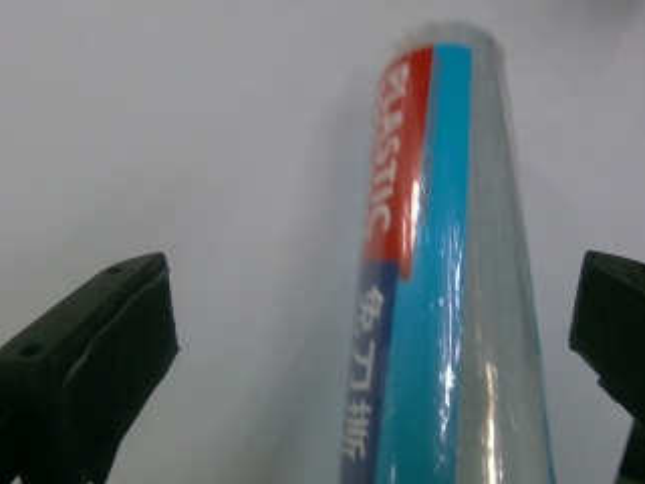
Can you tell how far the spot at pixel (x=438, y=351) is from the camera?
119 millimeters

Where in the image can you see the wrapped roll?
(x=450, y=303)

